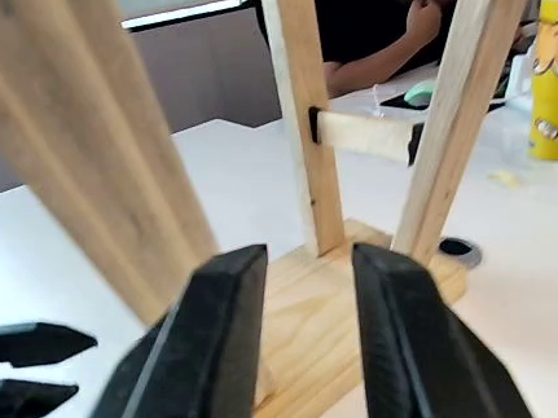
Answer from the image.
**How much more distant from the viewpoint is the spot at (290,255) than the spot at (268,413)? Answer in cm. Roughly is fine.**
15

**How much more distant from the viewpoint is the spot at (545,18) than the spot at (347,361)? Answer in cm. Roughly is fine.**
21

**How much more distant from the viewpoint is the spot at (282,284) than the spot at (190,280)? Answer in cm. Roughly is fine.**
25

**Find the distance between the spot at (311,202) and the camera. Answer in cm. Roughly is fine.**
33

**How far is the spot at (268,413) away from the spot at (290,255)? Answer in cm. Roughly is fine.**
16

**what is distance between the spot at (282,284) and the spot at (347,361)
Answer in cm. Roughly is fine.**
10

